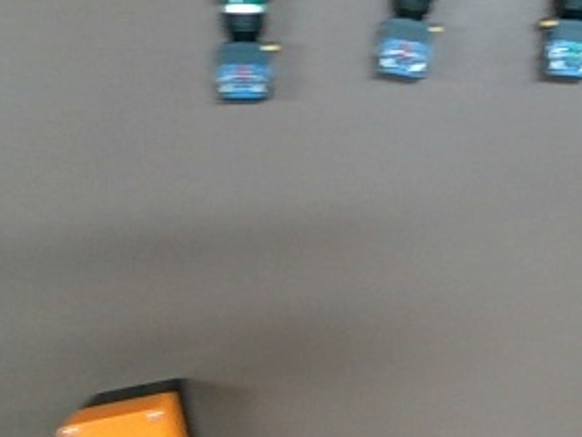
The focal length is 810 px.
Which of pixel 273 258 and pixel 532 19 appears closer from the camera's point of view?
pixel 532 19

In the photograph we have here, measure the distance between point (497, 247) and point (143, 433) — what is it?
0.942ft

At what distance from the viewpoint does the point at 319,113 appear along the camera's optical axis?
1.959ft

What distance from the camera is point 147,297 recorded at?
0.637 metres

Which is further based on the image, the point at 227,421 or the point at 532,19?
the point at 227,421

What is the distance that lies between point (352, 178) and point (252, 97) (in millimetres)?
95

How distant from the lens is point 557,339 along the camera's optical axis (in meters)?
0.604

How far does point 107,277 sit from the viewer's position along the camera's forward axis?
0.637m

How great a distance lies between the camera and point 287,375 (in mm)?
634

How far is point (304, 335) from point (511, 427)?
17.7 centimetres

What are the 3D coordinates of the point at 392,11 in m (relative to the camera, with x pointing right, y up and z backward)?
(0.074, 0.150, -0.578)

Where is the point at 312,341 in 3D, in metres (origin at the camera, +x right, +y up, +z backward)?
(0.018, -0.094, -0.627)

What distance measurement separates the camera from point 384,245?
0.608 m

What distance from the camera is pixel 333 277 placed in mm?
617

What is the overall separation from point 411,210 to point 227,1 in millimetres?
200

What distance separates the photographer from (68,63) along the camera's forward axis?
2.011ft

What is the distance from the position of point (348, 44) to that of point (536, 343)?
0.879 feet

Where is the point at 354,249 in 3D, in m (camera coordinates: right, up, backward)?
(0.049, -0.023, -0.611)

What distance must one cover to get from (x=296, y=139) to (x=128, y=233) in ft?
0.475

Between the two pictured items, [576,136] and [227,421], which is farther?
[227,421]

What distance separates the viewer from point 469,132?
0.586 metres
